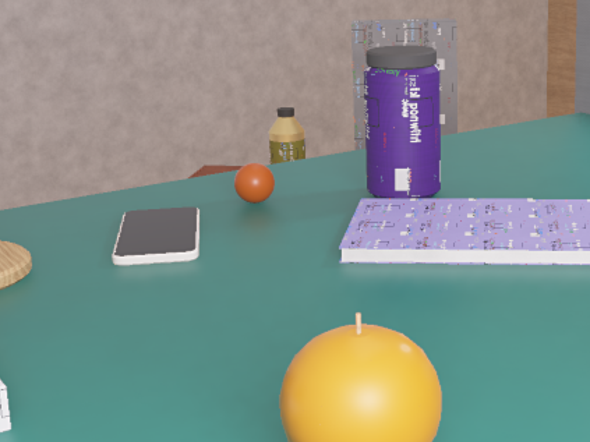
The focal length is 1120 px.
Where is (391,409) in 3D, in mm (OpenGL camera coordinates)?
(46, -91, -540)

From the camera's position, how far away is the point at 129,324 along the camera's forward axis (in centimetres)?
81.2

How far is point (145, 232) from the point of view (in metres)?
1.005

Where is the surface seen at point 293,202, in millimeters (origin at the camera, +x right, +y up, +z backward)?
(-1, 18, -1109)

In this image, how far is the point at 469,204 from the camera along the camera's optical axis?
102.8 centimetres

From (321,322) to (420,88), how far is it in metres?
0.346

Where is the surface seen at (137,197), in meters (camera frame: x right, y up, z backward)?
(-0.160, 0.024, -1.157)

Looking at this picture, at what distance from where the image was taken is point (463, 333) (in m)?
0.761

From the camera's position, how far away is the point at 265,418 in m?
0.654

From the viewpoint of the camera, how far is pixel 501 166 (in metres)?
1.217

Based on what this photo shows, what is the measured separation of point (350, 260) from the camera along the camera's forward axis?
92.1cm

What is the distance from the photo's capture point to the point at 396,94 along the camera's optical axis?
105.9cm

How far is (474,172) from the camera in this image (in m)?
1.198
